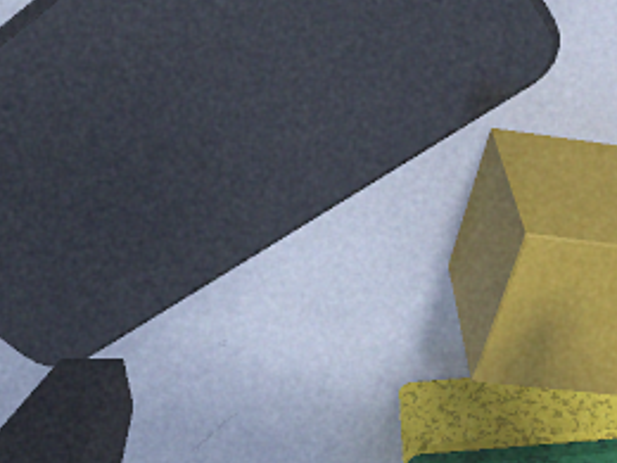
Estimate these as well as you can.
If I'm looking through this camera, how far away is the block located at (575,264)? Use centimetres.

16.8

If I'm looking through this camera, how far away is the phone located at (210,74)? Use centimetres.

17.9

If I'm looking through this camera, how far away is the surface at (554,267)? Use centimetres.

16.8

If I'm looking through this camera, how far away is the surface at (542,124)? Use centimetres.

19.5

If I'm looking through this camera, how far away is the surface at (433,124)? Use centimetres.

18.6

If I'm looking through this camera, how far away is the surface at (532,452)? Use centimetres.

21.9

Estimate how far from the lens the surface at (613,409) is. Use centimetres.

22.6

